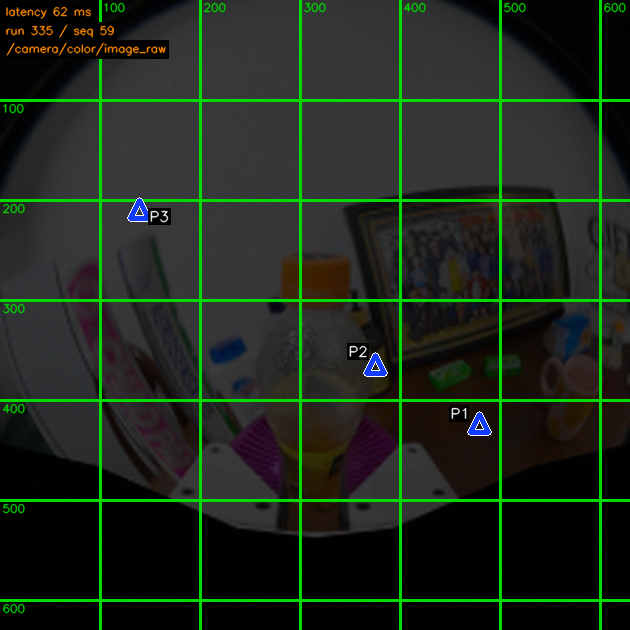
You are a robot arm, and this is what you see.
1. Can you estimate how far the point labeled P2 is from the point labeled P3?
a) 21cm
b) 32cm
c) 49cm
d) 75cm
d
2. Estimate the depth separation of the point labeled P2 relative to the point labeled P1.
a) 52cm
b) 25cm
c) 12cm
c
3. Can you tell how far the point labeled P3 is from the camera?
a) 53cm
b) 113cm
a
